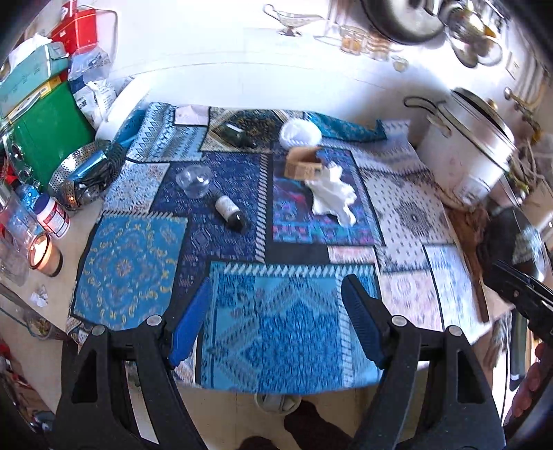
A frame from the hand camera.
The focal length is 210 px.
[request] How far away from the viewer does the crumpled white tissue sit? A rough figure will do.
[reply] The crumpled white tissue has a depth from the camera of 33 cm.
[request] Find the tabletop. Give the pixel, then the depth in centimeters.
[reply] <408, 222>, 37 cm
[request] I'm wondering how far the spot at pixel <111, 107> is from the spot at pixel <301, 301>. A rough figure will do.
[reply] distance from the spot at pixel <301, 301> to the spot at pixel <111, 107> is roughly 48 cm
